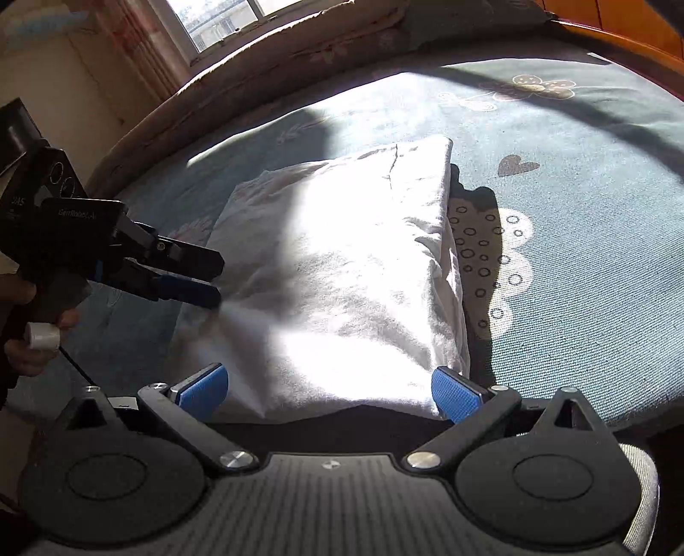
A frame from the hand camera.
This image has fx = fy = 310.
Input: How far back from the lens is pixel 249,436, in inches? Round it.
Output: 7 in
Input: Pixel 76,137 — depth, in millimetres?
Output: 1610 mm
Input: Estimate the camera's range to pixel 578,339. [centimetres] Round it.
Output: 13 cm
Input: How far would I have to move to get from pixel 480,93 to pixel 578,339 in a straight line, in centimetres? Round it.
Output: 41 cm
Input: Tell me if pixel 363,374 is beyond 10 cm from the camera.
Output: yep
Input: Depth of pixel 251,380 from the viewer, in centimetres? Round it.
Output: 21 cm
